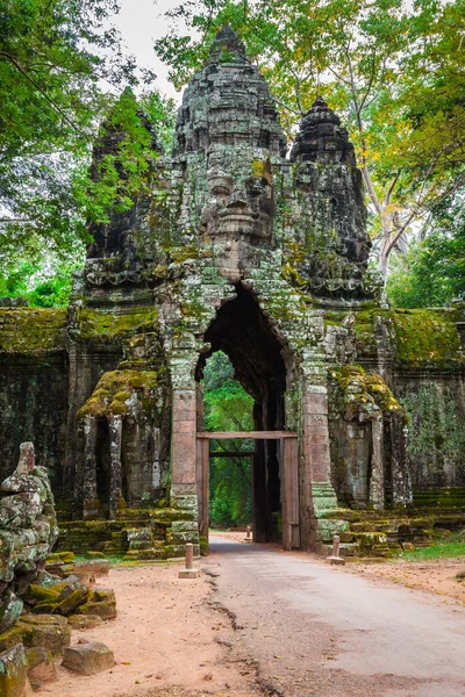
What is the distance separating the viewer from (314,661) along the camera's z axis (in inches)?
199

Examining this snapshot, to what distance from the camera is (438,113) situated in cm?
1205

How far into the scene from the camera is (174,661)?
5.37 m

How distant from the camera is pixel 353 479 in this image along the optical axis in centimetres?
1465

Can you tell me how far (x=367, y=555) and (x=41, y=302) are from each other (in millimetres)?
19614

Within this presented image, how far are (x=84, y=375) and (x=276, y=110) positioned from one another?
9.73m

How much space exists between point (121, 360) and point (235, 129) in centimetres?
710

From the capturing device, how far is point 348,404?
14.7 metres

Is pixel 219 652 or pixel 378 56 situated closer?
pixel 219 652

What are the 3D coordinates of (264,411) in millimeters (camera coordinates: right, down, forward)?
(959, 1901, 19953)

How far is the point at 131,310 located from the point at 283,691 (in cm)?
1384

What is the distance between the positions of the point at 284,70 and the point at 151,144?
10385 millimetres

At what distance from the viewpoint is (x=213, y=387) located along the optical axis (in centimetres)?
3189

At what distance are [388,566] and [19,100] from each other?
9637 mm

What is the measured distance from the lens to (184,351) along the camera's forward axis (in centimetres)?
1432

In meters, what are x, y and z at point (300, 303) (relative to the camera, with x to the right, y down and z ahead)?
(1.56, -1.03, 15.23)

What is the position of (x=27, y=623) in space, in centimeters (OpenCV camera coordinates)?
(-175, 234, 566)

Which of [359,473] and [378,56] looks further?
[378,56]

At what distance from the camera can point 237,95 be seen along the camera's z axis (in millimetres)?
18922

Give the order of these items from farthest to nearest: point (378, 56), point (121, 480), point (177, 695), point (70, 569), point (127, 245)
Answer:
point (378, 56)
point (127, 245)
point (121, 480)
point (70, 569)
point (177, 695)

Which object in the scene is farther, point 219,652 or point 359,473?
point 359,473

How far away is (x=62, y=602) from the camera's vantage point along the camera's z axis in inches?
261

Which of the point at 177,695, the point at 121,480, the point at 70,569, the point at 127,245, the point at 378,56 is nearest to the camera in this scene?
the point at 177,695
